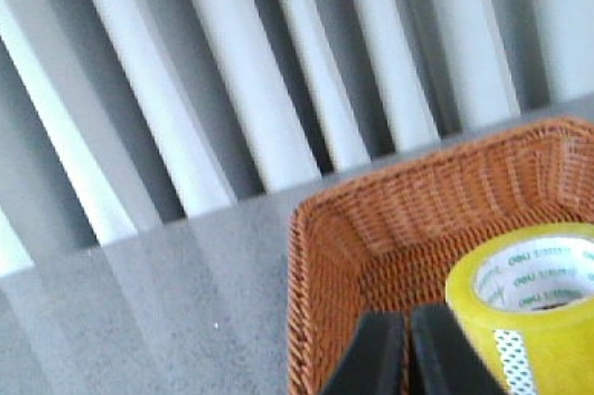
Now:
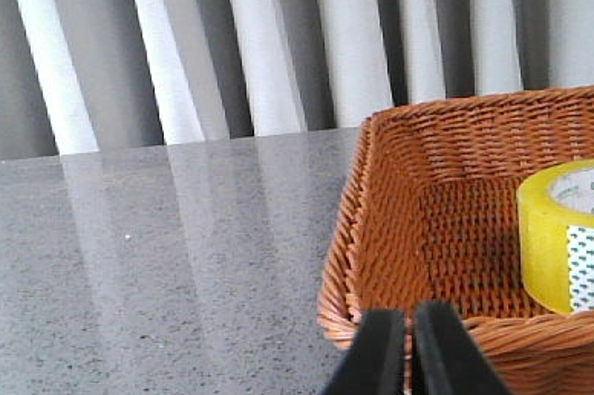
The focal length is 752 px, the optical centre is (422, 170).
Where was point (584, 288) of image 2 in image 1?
[519, 381]
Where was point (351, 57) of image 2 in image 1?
[264, 124]
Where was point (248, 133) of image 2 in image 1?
[179, 214]
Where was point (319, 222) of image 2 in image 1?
[269, 320]
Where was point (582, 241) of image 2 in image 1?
[509, 342]
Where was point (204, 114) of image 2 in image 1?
[131, 206]
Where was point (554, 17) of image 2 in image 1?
[450, 47]
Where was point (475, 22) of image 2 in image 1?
[376, 66]
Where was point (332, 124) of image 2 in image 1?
[260, 187]
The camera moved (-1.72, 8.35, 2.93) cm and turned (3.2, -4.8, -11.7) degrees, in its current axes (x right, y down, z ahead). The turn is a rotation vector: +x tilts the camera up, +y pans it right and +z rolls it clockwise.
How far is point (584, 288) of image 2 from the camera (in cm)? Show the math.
In image 1: (519, 381)
Lens distortion: small
With the camera's turn undone = (519, 381) rotated by (-3.2, 4.8, 11.7) degrees = (535, 452)
Parallax in y = 452 - 288 = 164 px
Pixels from centre = 452 - 170 = 282 px
Depth = (focal length × move down - pixels from centre × move ahead) / parallax = (752 × 8.35 - 282 × 2.93) / 164 = (6279.2 - 826.26) / 164 = 5452.94 / 164 = 33.2 cm
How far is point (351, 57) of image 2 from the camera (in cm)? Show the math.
In image 1: (264, 124)
Lens distortion: small
With the camera's turn undone = (264, 124) rotated by (-3.2, 4.8, 11.7) degrees = (337, 142)
Parallax in y = 142 - 57 = 85 px
Pixels from centre = 142 - 170 = -28 px
Depth = (focal length × move down - pixels from centre × move ahead) / parallax = (752 × 8.35 - (-28) × 2.93) / 85 = (6279.2 - (-82.04)) / 85 = 6361.24 / 85 = 74.8 cm
